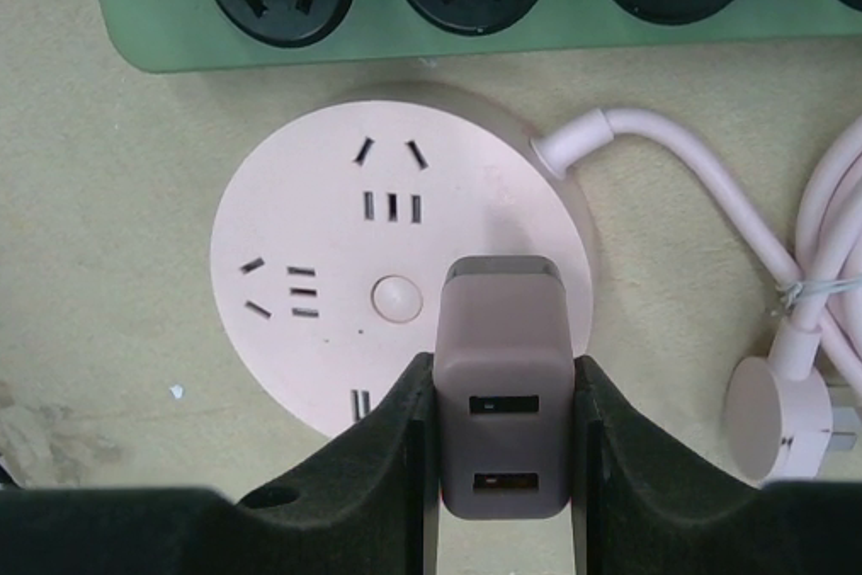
Figure out whether the socket located at (x=344, y=222) or the plug located at (x=504, y=361) is nearer the camera. Answer in a sentence.
=> Between the plug located at (x=504, y=361) and the socket located at (x=344, y=222), the one closer to the camera is the plug.
How far is the plug located at (x=504, y=361) located from the socket located at (x=344, y=222)? (Unit: centimetres) Answer in a sentence.
=> distance from the plug located at (x=504, y=361) to the socket located at (x=344, y=222) is roughly 7.8 cm
How long do you think the plug located at (x=504, y=361) is? (Unit: centimetres) Answer in a sentence.
=> Along its longest axis, the plug located at (x=504, y=361) measures 5.5 cm.
Let me know whether the plug located at (x=504, y=361) exceeds 4.4 cm in width.
=> No.
